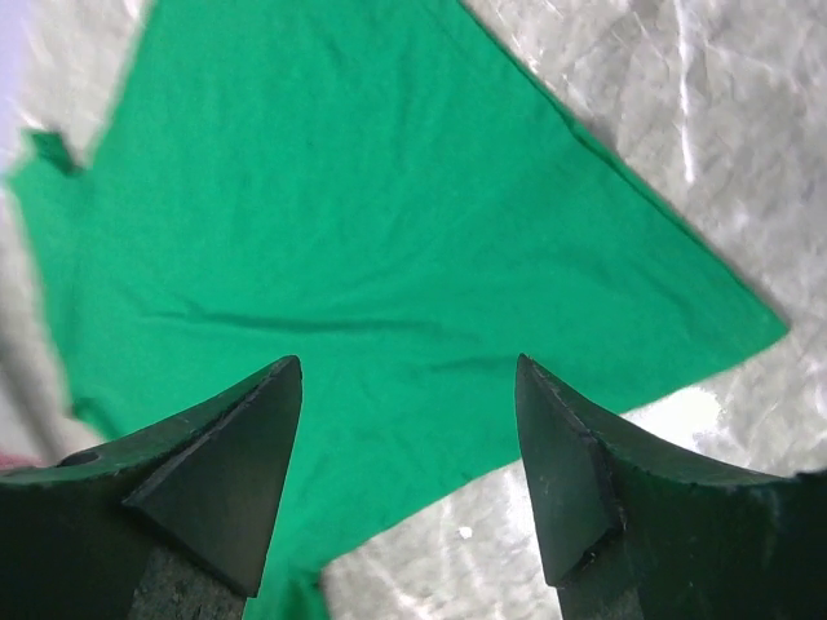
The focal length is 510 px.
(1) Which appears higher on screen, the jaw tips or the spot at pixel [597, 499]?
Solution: the jaw tips
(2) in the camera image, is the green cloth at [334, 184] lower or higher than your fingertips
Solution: higher
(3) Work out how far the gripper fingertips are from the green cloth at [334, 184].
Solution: 210 mm
